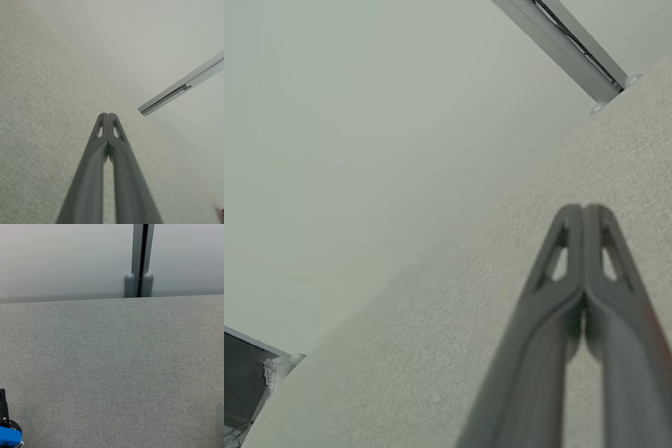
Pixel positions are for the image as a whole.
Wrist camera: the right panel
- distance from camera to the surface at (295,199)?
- Approximately 93.2 centimeters
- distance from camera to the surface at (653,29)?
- Approximately 59.0 centimeters
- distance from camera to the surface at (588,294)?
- Approximately 7.5 centimeters
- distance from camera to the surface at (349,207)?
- Approximately 92.3 centimeters
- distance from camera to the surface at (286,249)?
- Approximately 102.7 centimeters
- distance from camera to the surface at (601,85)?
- Approximately 66.7 centimeters
